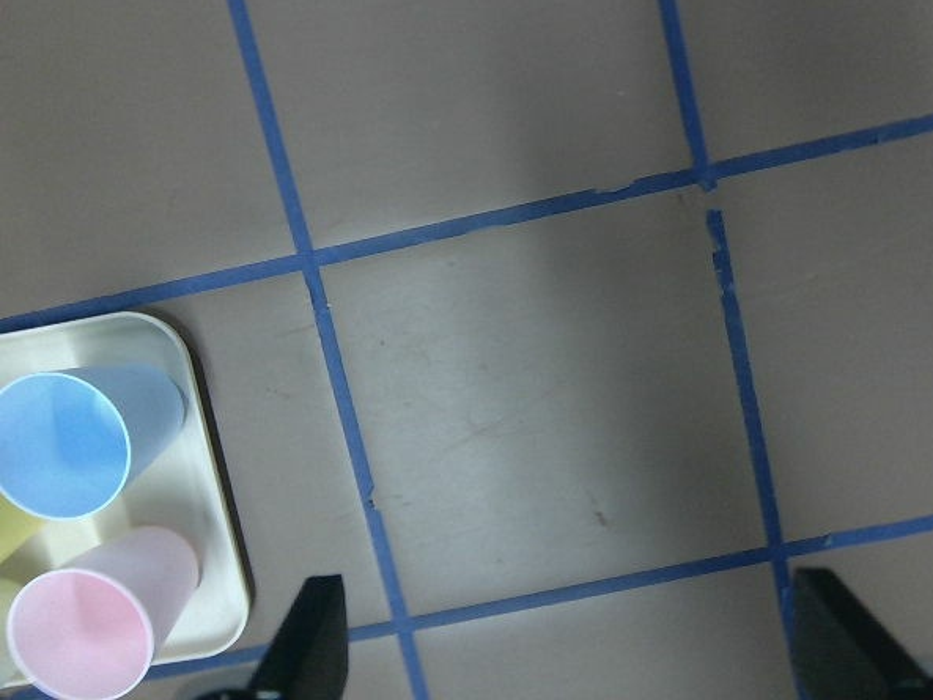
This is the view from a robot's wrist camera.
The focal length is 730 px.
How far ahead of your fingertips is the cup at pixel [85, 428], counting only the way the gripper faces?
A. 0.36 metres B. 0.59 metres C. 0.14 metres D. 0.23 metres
D. 0.23 metres
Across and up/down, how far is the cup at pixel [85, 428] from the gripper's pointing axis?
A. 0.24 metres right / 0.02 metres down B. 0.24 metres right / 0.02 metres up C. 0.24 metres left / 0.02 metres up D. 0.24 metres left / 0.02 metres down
D. 0.24 metres left / 0.02 metres down
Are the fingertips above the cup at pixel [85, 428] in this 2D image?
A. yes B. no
B. no
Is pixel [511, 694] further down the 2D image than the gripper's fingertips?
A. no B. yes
B. yes
